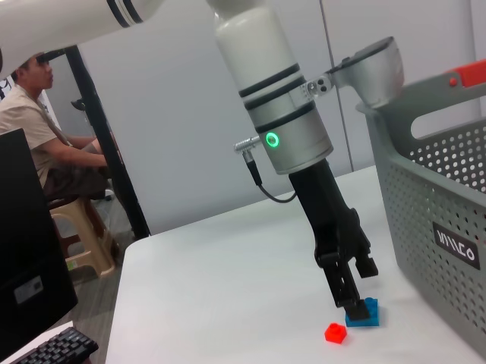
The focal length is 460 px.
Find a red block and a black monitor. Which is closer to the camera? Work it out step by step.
Red block: at (336, 333), depth ≈ 43.7 cm
Black monitor: at (38, 295), depth ≈ 79.5 cm
Comparison: 43.7 < 79.5
Closer to the camera: red block
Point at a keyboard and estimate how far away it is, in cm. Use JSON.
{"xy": [70, 348], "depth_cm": 86.0}
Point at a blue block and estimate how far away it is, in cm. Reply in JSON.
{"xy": [372, 303], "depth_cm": 46.1}
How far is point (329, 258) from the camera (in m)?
0.41
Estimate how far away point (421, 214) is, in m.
0.39
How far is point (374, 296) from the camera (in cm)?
48.8
